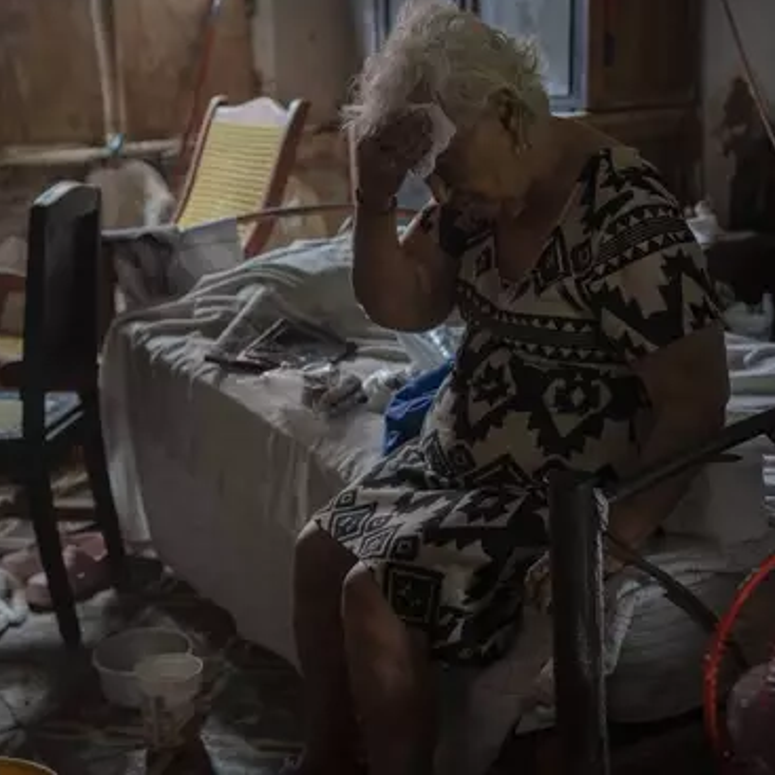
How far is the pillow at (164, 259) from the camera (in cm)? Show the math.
Opposite edges: (113, 272), (242, 248)
Physical span ≈ 31.9 cm
Span in pixels = √((242 - 113)² + (272 - 248)²) = 131 px
Focal length ≈ 1240 px
Distance from the camera = focal length · physical span / span in pixels = 1240 · 31.9 / 131 = 302.0 cm
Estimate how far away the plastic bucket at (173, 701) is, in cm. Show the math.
Opposite edges: (169, 653), (169, 748)
Physical span ≈ 15.1 cm
Span in pixels = 748 - 653 = 95 px
Distance from the camera = focal length · physical span / span in pixels = 1240 · 15.1 / 95 = 197.1 cm
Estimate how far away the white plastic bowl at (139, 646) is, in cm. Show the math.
Opposite edges: (92, 652), (191, 651)
Physical span ≈ 17.6 cm
Span in pixels = √((191 - 92)² + (652 - 651)²) = 99 px
Distance from the camera = focal length · physical span / span in pixels = 1240 · 17.6 / 99 = 220.4 cm
